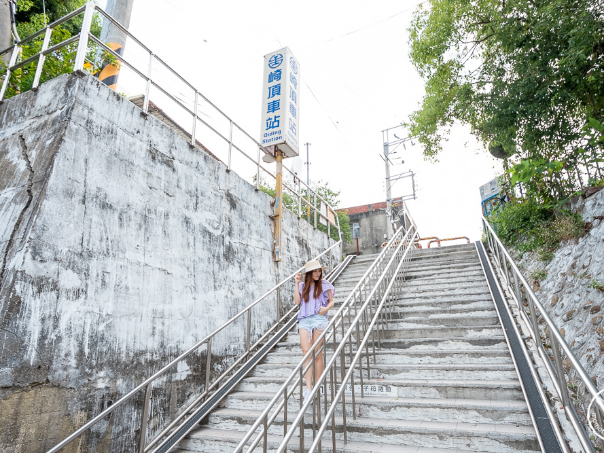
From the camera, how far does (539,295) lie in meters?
6.42

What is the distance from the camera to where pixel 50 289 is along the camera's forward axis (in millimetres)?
3380

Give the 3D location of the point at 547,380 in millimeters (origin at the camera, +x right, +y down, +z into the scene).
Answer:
(2274, 1429, 3327)

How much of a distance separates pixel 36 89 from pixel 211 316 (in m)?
3.43

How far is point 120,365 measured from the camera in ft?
12.5

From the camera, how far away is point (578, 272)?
558cm

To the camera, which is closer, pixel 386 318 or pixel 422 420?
pixel 422 420

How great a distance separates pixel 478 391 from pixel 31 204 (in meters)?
4.59

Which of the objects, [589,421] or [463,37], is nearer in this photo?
[589,421]

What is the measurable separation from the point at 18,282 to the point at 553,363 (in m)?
5.48

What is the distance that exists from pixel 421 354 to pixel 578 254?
3569 millimetres

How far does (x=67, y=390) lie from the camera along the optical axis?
333 cm

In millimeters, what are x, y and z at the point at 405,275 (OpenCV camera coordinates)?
(2145, 1007, 7487)

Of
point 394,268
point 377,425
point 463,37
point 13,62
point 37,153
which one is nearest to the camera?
point 377,425

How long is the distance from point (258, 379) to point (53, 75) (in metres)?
5.25

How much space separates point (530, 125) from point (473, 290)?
3.07 metres

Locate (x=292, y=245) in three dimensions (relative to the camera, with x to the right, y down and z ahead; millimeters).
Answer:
(-197, 408, 7878)

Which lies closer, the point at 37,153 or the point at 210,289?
the point at 37,153

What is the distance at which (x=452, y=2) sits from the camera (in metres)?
7.88

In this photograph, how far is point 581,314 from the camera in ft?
16.6

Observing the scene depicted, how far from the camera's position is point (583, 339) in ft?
15.6

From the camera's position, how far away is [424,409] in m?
3.39

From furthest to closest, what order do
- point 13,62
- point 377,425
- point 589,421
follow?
point 13,62 → point 377,425 → point 589,421
